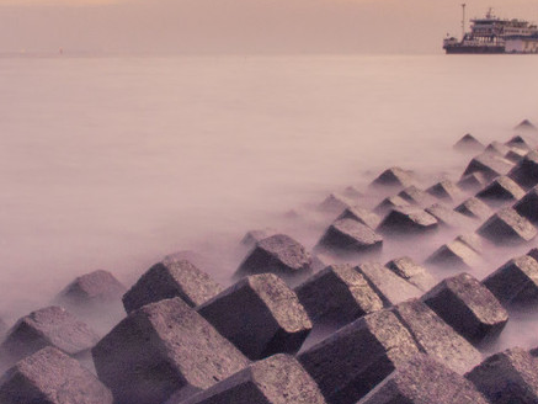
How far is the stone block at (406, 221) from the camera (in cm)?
513.3
